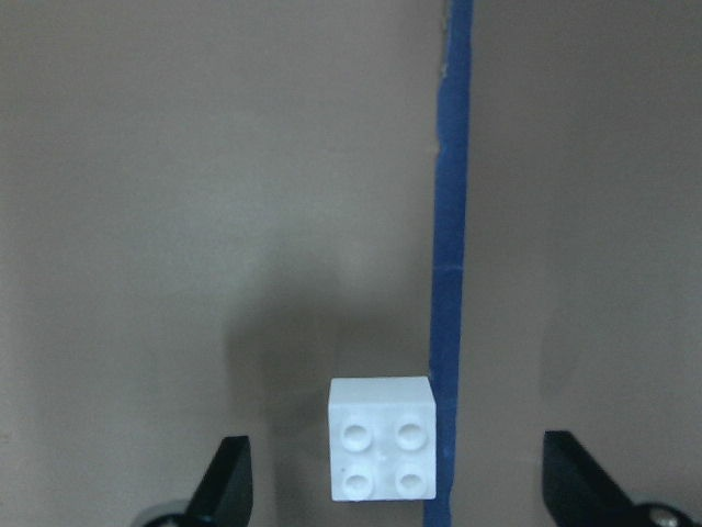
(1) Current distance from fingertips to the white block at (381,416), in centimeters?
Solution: 1.7 cm.
